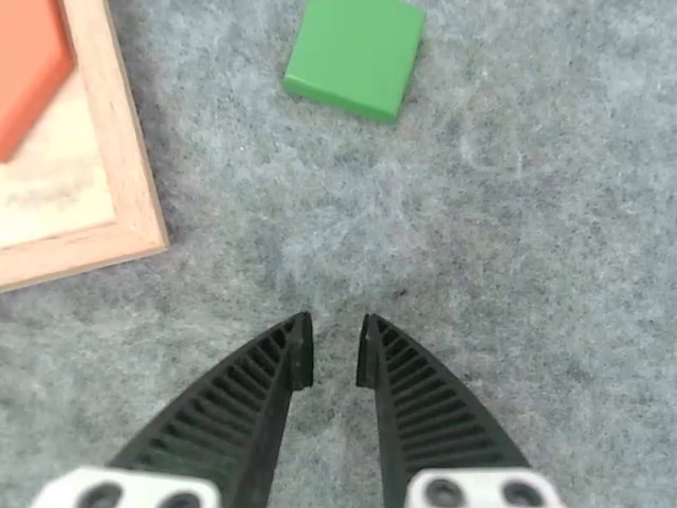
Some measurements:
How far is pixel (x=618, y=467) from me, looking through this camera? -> about 16 cm
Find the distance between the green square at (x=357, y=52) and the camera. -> about 14 cm
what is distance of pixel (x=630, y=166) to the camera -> about 17 cm
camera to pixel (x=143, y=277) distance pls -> about 14 cm
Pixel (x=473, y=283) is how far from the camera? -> about 15 cm
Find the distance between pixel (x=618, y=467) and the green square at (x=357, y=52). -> about 16 cm
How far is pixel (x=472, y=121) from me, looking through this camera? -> about 16 cm
